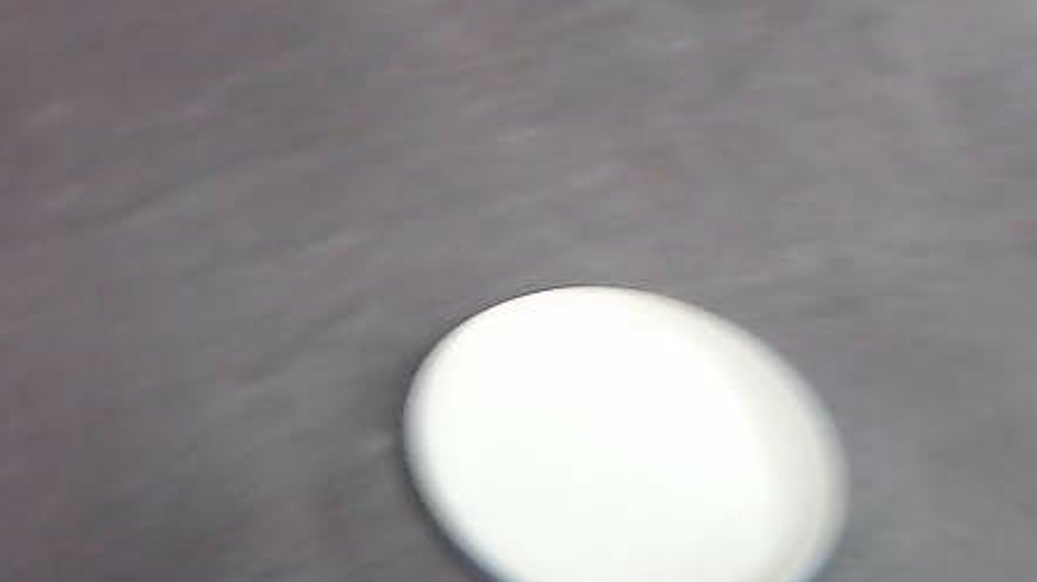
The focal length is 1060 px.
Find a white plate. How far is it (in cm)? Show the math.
Location: (615, 449)
Edges: (404, 434), (844, 489)
Span in pixels = √((844 - 404)² + (489 - 434)²) = 443 px
Physical span ≈ 22.4 cm
Distance = focal length · physical span / span in pixels = 1060 · 22.4 / 443 = 53.6 cm
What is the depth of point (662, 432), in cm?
54.3
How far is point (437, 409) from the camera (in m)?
0.525
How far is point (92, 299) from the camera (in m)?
0.540
